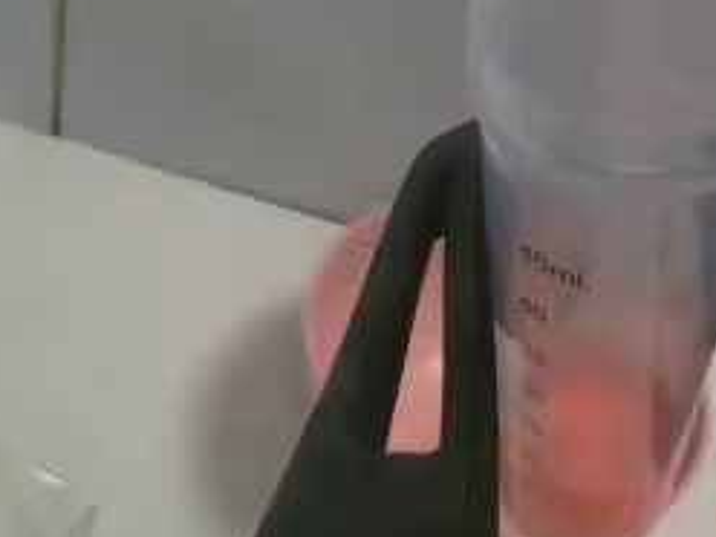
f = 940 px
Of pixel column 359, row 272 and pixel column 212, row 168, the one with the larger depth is pixel column 212, row 168.
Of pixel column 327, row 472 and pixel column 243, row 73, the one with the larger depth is pixel column 243, row 73.
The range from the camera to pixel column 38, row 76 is 16.5 inches.
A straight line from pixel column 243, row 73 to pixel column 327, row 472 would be 13.2 inches long.
